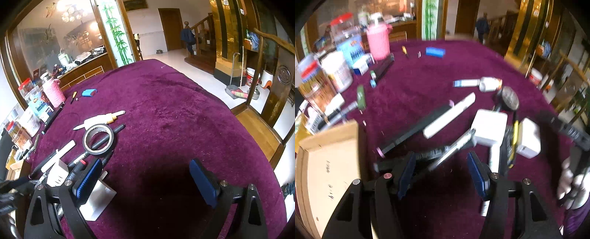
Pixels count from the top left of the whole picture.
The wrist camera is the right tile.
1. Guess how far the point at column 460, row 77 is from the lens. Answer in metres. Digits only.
0.284
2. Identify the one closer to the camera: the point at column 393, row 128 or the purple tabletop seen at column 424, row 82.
point at column 393, row 128
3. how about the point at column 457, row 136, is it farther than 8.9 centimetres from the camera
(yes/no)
yes
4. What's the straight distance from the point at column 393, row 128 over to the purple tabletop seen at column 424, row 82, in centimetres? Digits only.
13.9
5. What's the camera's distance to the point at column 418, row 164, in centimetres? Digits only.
14.1
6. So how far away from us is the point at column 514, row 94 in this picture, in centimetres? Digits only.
22.1
